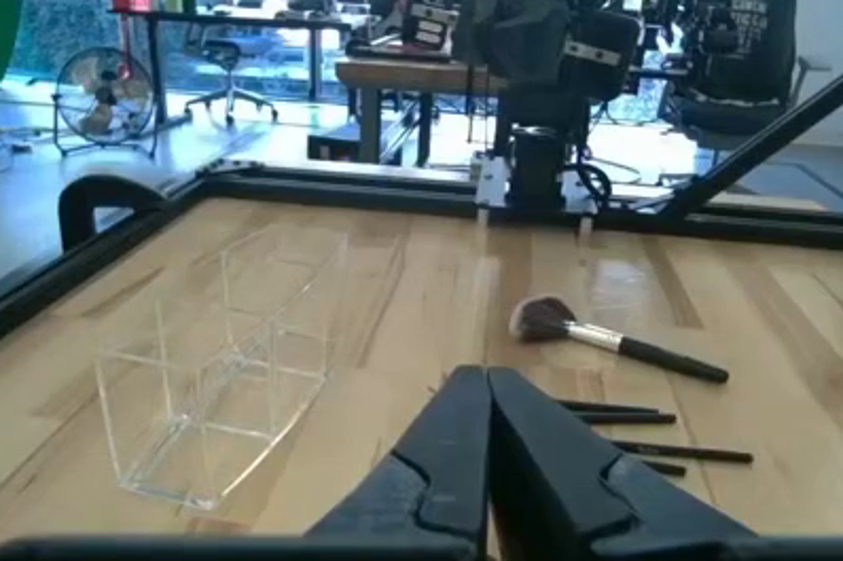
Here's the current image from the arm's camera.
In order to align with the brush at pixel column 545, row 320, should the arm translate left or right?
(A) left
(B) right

B

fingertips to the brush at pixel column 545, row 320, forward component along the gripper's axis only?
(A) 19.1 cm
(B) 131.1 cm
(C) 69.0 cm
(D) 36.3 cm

D

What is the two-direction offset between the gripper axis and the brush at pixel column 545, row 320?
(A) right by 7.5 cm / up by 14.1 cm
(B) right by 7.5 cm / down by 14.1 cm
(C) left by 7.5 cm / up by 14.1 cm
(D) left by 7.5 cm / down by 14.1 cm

B

